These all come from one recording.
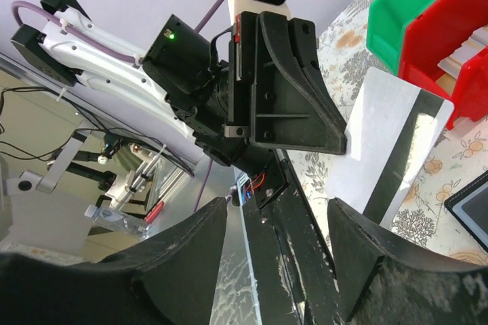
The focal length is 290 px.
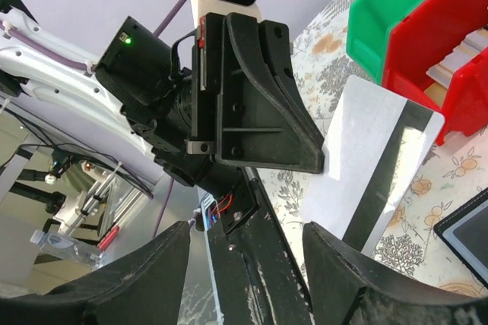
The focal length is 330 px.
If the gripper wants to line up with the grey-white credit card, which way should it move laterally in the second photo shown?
right

